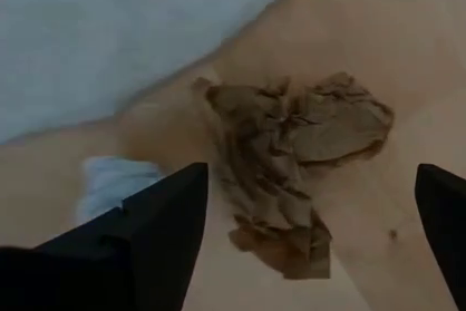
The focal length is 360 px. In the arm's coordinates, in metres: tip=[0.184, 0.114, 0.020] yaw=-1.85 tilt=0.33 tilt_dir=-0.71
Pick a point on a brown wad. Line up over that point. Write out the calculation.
Brown wad: at (291, 152)
Where the gripper would land: (302, 167)
Gap right in the image ~ -0.005 m
Gap up in the image ~ 0.005 m
Image right, in the arm's axes = (cos(yaw), sin(yaw)) = (cos(-1.85), sin(-1.85)) = (-0.276, -0.961)
Image up, in the arm's axes = (-sin(yaw), cos(yaw)) = (0.961, -0.276)
Move = gap right * image right + gap up * image up = -0.005 * (-0.276, -0.961) + 0.005 * (0.961, -0.276) = (0.006, 0.003) m
New position = tip + move = (0.184, 0.114) + (0.006, 0.003) = (0.190, 0.117) m
Distance to move = sqrt(0.006**2 + 0.003**2) = 0.007 m
Lined up already (within 0.02 m)? 0.007 < 0.02, so yes
